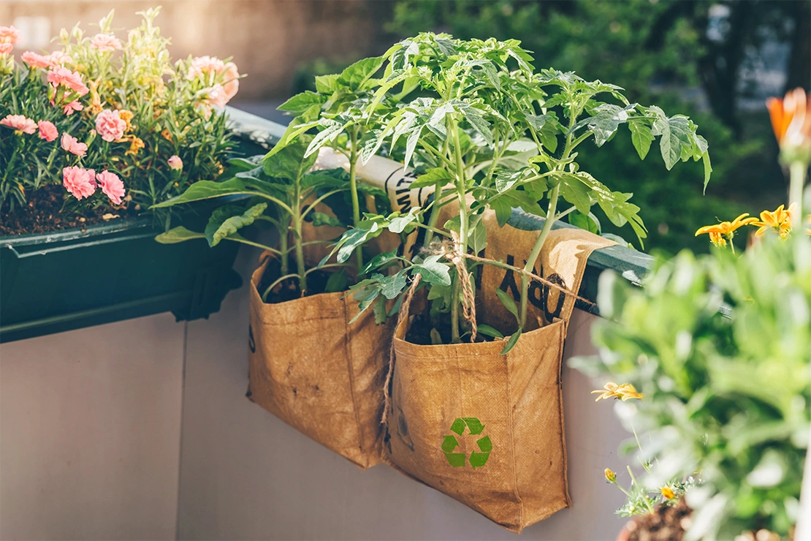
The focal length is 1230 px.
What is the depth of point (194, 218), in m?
1.715
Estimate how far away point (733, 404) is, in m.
1.021
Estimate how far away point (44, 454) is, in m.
1.956
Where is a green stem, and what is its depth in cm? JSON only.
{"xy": [462, 230], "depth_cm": 145.2}
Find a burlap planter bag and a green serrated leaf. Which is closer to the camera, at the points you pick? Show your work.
Burlap planter bag: at (493, 397), depth ≈ 145.1 cm
Green serrated leaf: at (230, 221), depth ≈ 159.6 cm
Comparison: 145.1 < 159.6
Answer: burlap planter bag
